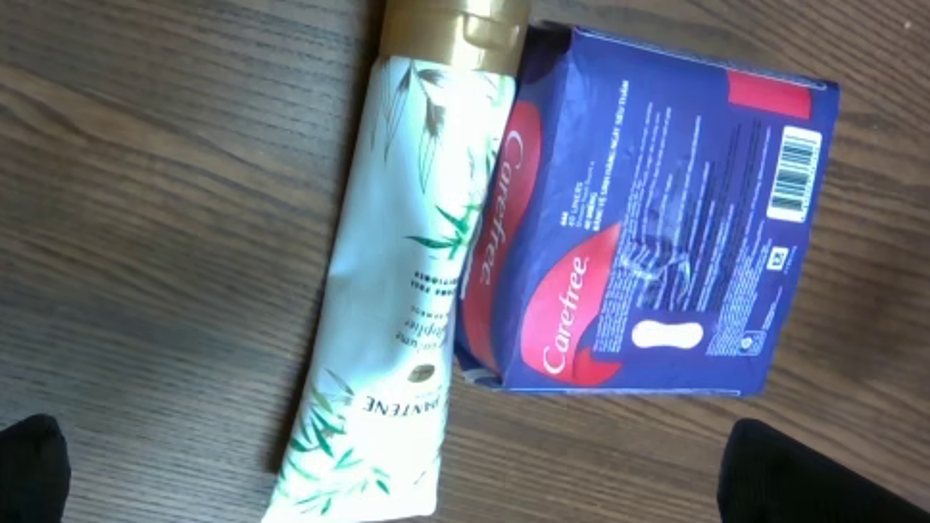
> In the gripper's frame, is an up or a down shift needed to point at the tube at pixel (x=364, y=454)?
Move down.
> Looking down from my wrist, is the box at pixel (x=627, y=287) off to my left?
No.
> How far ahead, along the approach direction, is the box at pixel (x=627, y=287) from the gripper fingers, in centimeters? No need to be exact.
Roughly 11 cm.
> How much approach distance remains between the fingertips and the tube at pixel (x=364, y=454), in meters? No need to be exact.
Close to 0.10 m.
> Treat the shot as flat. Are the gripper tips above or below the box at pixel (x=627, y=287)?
In the shot, the gripper tips are below the box at pixel (x=627, y=287).
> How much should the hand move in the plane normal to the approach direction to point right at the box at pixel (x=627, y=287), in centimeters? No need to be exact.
It's 8 cm to the right and 4 cm down.
